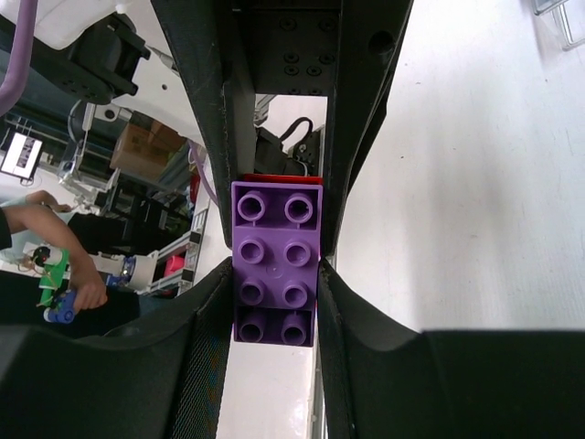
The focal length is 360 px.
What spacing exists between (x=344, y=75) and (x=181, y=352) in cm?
9.3

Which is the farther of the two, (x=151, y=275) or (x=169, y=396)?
(x=151, y=275)

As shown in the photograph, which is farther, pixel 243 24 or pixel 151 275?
pixel 151 275

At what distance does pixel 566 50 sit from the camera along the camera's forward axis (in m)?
0.354

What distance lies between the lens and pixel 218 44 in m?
0.114

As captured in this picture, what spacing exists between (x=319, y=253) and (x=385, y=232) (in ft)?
1.136

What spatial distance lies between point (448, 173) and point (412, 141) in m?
0.083

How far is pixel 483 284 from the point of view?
347 mm

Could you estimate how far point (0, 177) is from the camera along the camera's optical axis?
2.780 metres

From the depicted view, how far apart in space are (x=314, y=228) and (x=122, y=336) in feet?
0.252

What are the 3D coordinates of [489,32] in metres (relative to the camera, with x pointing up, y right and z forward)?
(0.237, 0.242, 0.435)

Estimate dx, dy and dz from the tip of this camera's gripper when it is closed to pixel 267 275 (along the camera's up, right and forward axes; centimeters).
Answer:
(-0.3, -0.3, -1.4)

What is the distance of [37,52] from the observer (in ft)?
1.087

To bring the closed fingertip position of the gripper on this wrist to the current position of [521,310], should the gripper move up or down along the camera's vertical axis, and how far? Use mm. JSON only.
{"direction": "down", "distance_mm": 60}

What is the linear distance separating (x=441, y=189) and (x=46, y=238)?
102.4 centimetres

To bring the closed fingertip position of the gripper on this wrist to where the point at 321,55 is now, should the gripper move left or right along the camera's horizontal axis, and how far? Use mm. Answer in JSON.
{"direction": "right", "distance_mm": 18}

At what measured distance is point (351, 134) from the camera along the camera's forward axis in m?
0.123

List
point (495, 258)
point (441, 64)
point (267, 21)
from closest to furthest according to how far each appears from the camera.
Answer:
point (267, 21), point (495, 258), point (441, 64)

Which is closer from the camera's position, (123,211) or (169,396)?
(169,396)

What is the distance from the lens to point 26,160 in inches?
111.52

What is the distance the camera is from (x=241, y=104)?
0.139 metres

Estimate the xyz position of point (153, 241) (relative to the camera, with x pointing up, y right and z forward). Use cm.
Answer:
(-11.2, -91.9, 235.1)

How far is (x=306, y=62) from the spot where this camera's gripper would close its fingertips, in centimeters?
8.7

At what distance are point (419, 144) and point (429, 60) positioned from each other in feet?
0.439

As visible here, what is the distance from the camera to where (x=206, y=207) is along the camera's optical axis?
1040mm

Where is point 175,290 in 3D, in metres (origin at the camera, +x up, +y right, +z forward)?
(-0.194, -0.349, 1.058)

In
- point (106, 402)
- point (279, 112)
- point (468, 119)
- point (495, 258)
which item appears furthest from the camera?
point (279, 112)
